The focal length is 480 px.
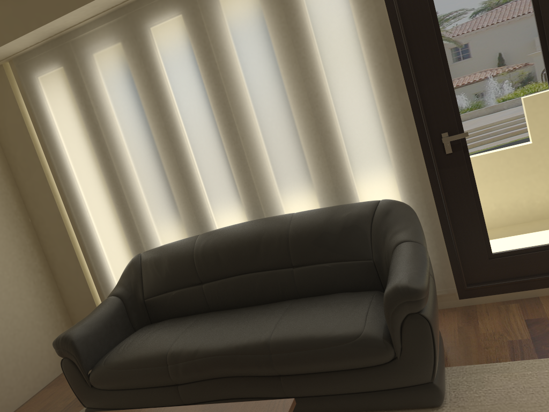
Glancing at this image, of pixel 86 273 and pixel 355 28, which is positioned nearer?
pixel 355 28

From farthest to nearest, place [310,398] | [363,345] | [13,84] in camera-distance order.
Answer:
[13,84] → [310,398] → [363,345]

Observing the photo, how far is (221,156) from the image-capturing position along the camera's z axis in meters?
3.41

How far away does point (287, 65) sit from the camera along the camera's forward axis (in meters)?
3.09

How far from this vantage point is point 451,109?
9.45ft

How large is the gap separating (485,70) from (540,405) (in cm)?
182

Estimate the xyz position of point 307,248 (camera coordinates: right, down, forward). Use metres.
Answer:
(0.20, 0.26, 2.91)

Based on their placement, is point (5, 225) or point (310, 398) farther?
point (5, 225)

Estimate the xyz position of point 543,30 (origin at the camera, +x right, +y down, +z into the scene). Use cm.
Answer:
(149, -98, 264)

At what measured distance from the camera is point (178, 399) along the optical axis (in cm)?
276

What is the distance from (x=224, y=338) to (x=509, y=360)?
1506 mm

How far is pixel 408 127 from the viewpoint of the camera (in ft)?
9.67

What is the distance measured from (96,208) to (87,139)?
57 cm

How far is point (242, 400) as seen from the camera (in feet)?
8.58

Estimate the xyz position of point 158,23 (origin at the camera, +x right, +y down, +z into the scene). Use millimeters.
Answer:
(-805, -1262, 3297)

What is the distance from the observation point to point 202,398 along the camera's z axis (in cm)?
270

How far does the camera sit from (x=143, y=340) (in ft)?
9.76

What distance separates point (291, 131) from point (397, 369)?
65.0 inches

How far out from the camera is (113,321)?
3250 mm

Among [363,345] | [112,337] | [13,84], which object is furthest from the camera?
[13,84]

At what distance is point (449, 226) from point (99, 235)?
273 cm

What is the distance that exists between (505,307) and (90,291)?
328cm
